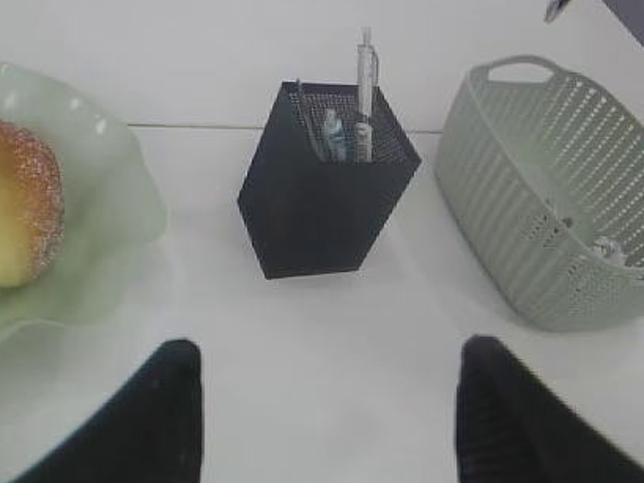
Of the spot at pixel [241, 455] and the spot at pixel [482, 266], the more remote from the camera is the spot at pixel [482, 266].
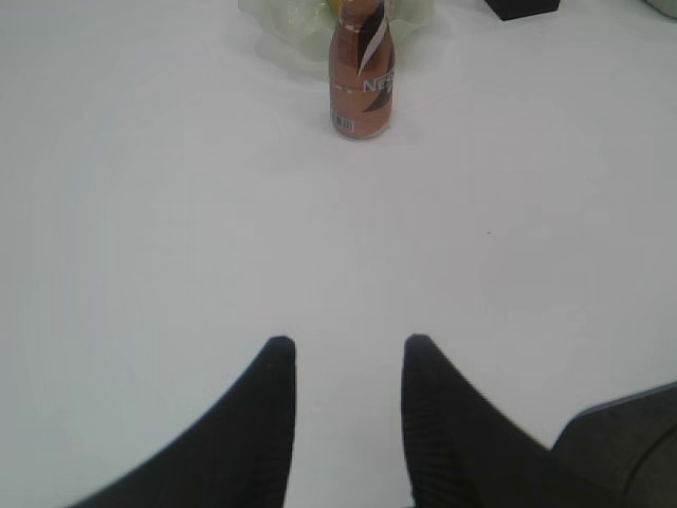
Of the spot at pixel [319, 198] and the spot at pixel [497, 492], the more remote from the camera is the spot at pixel [319, 198].
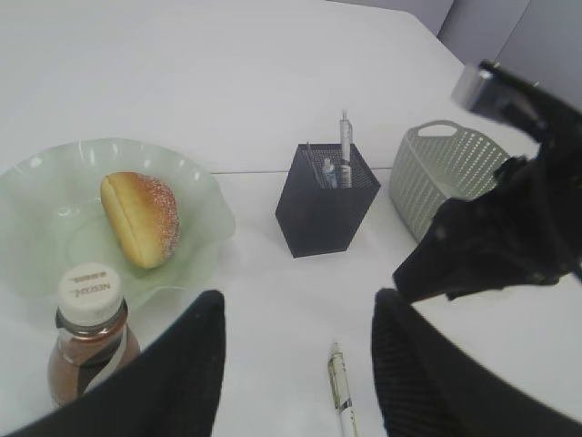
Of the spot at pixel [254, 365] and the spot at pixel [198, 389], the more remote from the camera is the spot at pixel [254, 365].
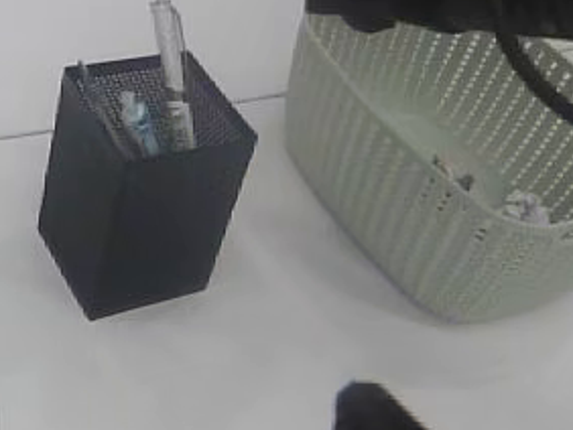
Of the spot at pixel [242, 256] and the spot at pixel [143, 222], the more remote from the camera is the spot at pixel [242, 256].
